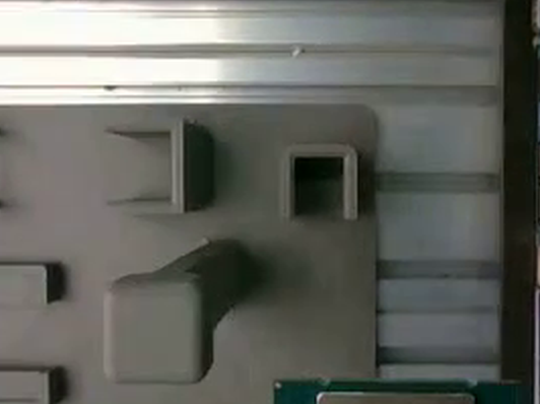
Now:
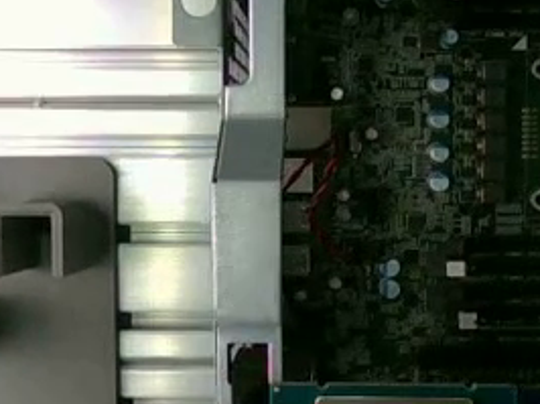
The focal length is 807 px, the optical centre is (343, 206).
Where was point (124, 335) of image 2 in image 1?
[383, 284]
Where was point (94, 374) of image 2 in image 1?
[357, 322]
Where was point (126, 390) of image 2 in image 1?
[383, 340]
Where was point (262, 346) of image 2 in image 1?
out of view
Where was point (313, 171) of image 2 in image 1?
out of view
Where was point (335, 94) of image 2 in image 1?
out of view
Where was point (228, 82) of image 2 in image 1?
out of view
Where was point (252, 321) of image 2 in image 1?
out of view
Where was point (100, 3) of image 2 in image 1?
out of view
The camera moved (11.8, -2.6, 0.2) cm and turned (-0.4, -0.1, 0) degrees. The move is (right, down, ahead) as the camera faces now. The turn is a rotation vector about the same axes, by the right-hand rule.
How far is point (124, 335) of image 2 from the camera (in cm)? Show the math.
In image 1: (383, 284)
Lens distortion: small
Corrected for the turn = (383, 284) rotated by (0.4, 0.1, 0) degrees = (384, 278)
Parallax in x = 384 − 124 = 260 px
Pixels from centre = 384 − 343 = 41 px
Depth = (focal length × move right − pixels from centre × move ahead) / parallax = (807 × 11.8 − 41 × 0.2) / 260 = (9522.6 − 8.2) / 260 = 9514.4 / 260 = 36.6 cm
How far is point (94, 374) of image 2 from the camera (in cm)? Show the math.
In image 1: (357, 322)
Lens distortion: small
Corrected for the turn = (357, 322) rotated by (0.4, 0.1, 0) degrees = (358, 316)
Parallax in x = 358 − 94 = 264 px
Pixels from centre = 358 − 343 = 15 px
Depth = (focal length × move right − pixels from centre × move ahead) / parallax = (807 × 11.8 − 15 × 0.2) / 264 = (9522.6 − 3) / 264 = 9519.6 / 264 = 36.1 cm
